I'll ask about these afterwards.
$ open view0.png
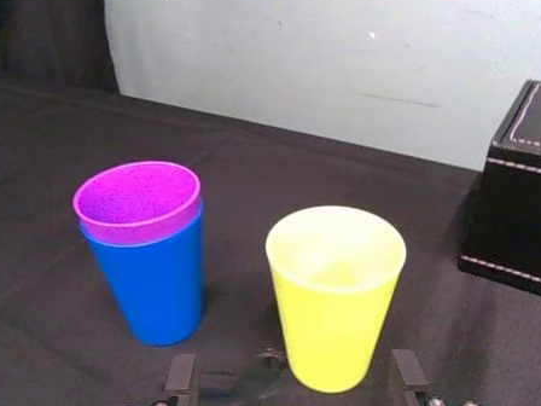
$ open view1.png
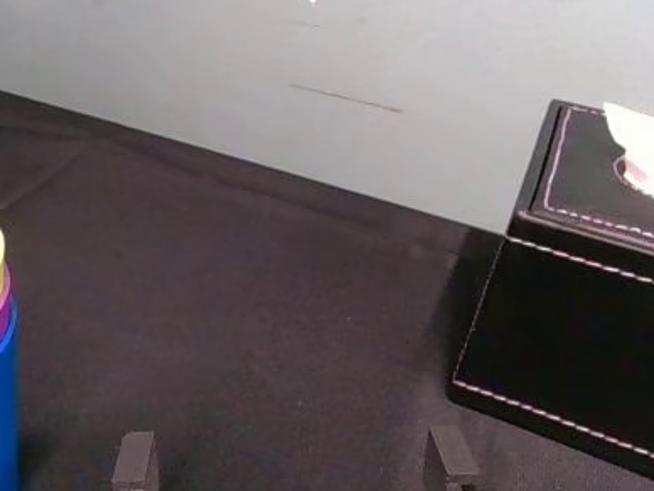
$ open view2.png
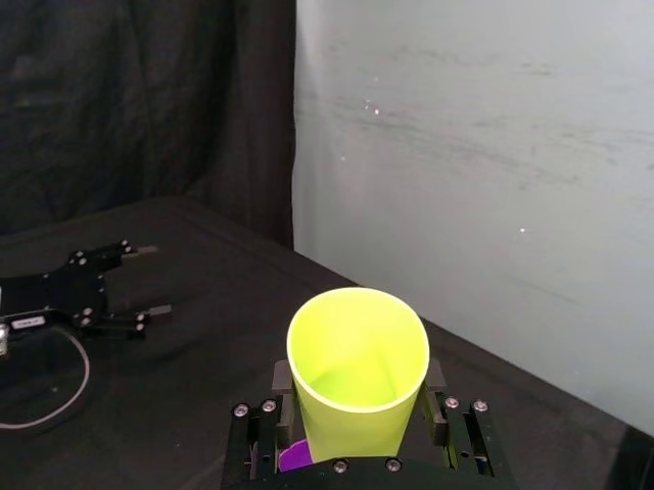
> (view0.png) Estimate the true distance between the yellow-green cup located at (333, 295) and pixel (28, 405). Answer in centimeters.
18
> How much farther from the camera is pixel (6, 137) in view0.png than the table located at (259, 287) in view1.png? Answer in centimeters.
20
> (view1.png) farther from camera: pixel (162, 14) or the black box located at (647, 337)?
pixel (162, 14)
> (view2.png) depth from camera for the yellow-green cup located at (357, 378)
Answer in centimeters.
19
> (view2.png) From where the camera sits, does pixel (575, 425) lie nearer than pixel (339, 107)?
yes
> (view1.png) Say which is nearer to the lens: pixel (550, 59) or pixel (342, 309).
pixel (342, 309)
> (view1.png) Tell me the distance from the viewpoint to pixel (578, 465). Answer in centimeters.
28
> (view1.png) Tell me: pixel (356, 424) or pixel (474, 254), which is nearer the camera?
pixel (356, 424)
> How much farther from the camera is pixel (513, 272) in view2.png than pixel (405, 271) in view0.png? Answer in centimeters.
35
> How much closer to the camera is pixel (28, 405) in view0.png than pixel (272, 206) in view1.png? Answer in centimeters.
16
